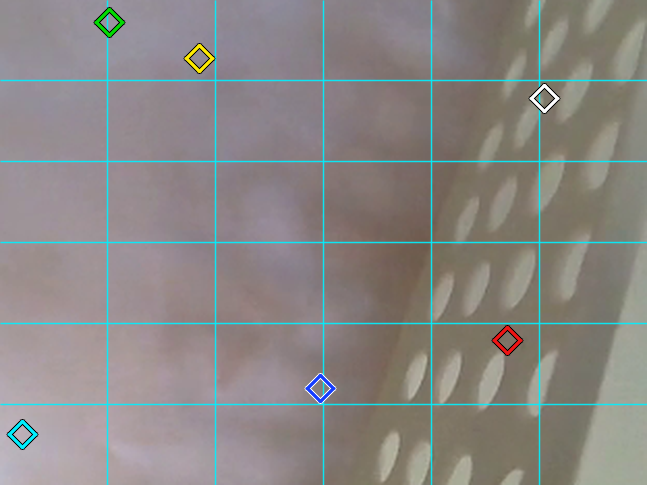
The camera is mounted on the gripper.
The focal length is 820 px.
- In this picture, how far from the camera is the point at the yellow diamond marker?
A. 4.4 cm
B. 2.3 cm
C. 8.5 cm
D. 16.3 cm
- D
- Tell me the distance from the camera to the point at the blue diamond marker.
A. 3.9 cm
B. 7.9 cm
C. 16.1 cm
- C
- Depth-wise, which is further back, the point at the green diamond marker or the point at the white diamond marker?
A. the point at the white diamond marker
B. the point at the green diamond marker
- B
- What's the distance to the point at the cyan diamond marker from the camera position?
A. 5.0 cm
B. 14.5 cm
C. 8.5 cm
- B
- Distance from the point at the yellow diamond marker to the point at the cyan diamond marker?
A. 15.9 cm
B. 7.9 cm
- B
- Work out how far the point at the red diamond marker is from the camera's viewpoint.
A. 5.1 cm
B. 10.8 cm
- B
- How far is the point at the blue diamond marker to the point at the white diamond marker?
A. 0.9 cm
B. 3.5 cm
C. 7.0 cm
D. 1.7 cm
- C
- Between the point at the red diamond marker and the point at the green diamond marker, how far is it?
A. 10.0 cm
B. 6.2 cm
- A
